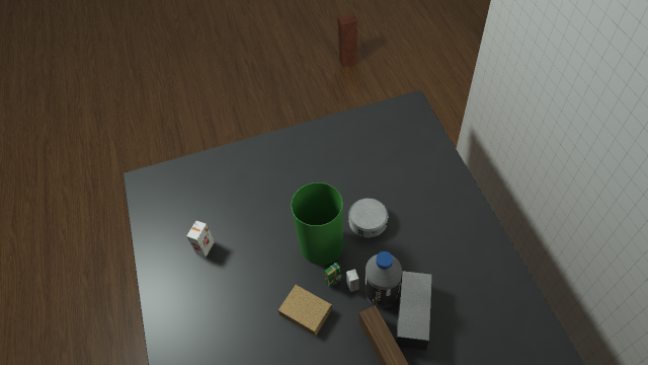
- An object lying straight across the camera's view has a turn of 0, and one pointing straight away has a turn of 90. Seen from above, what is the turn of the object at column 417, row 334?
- 81°
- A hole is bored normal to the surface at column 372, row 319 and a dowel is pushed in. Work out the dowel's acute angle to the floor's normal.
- 0°
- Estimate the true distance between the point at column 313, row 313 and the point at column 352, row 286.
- 96 mm
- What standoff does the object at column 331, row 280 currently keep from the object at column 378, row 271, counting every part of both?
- 52 mm
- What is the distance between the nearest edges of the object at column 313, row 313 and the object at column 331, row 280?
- 37 mm
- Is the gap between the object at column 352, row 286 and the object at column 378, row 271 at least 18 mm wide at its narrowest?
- no
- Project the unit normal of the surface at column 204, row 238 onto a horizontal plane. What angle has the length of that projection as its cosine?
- 1°
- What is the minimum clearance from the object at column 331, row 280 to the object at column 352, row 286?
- 13 mm
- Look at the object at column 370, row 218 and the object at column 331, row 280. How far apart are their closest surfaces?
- 101 mm
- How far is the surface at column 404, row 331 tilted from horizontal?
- 0°
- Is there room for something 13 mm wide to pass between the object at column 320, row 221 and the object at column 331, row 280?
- yes
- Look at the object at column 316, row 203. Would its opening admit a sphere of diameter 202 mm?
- no
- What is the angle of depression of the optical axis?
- 55°
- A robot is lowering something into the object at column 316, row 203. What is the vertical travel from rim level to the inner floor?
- 165 mm
